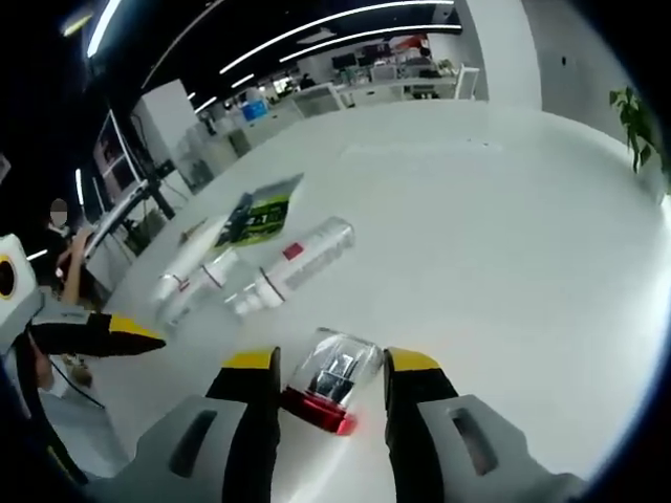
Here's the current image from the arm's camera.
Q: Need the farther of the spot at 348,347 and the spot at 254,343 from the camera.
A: The spot at 254,343, it's more distant.
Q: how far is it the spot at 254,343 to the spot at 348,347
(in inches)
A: Just about 3.7 inches.
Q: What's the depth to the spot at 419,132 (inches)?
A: Maybe 15.0 inches.
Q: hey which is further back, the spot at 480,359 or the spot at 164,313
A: The spot at 164,313.
